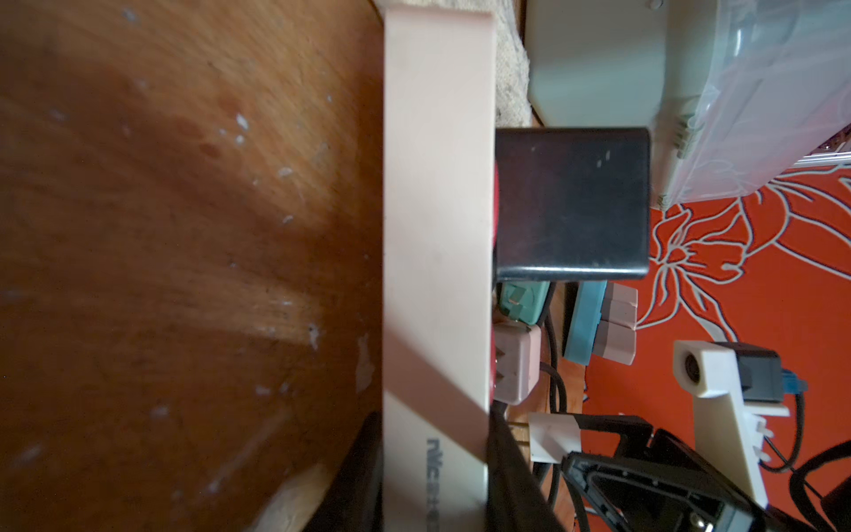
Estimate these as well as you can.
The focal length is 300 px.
I'm curious how wide the white plug at pixel 550,437 is. I need it in m. Digits only. 0.039
Depth-wise, which is further back, the black plug at pixel 571,203 or the white plug at pixel 550,437? white plug
